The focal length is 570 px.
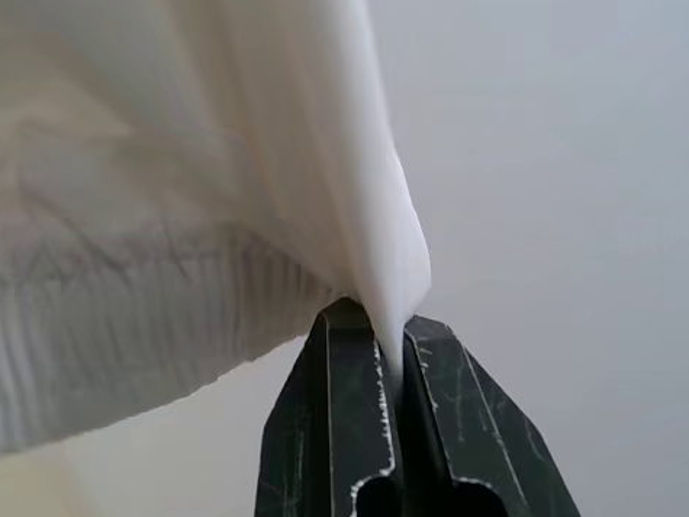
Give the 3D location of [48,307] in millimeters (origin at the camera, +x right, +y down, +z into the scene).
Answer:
(-51, 8, 97)

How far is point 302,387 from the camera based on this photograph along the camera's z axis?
69 mm

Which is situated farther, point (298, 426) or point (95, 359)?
point (95, 359)

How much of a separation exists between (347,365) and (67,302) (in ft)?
0.18

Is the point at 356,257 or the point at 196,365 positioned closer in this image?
the point at 356,257

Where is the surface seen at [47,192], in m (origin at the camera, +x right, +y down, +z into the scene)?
(-0.051, -0.011, 0.098)

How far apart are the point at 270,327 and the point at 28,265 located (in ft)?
0.14

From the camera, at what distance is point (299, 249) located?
88 millimetres

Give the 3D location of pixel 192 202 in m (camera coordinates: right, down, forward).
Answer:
(-0.026, -0.010, 0.098)

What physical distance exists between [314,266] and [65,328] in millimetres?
46

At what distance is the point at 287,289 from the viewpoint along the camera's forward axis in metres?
0.10

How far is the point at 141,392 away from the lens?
0.11 m

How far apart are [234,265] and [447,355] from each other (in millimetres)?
43

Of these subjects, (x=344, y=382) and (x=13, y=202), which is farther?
(x=13, y=202)

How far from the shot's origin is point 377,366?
7.0 cm

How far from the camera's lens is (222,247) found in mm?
98

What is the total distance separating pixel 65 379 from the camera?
0.325 ft

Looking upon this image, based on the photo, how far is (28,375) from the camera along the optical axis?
0.10 m

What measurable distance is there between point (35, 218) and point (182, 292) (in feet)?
0.09

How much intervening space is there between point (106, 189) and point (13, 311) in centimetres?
2.6

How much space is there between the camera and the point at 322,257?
3.26 inches
